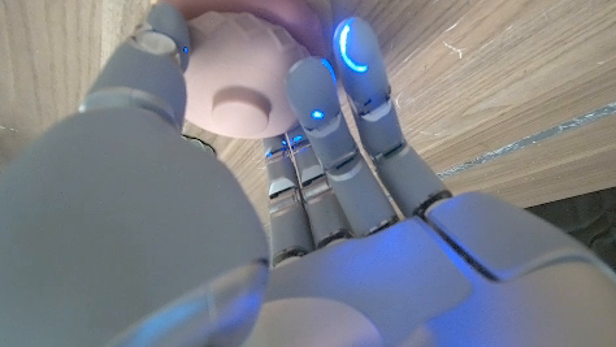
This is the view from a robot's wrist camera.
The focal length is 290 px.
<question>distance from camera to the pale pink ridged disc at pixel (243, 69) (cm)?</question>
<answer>12.0</answer>
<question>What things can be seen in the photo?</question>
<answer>A grey robotic hand, a pale pink rounded object with a ridged edge, and a wood-grain surface are in view.</answer>
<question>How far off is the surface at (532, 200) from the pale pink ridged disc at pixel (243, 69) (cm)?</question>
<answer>51.7</answer>
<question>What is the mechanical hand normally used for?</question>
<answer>Gripping and handling objects</answer>
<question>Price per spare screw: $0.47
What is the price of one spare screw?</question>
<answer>One spare screw costs $0.47.</answer>
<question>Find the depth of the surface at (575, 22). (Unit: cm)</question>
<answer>16.0</answer>
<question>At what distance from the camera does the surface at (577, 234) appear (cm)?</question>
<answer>42.1</answer>
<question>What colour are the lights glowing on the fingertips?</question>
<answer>The lights on the fingertips are blue.</answer>
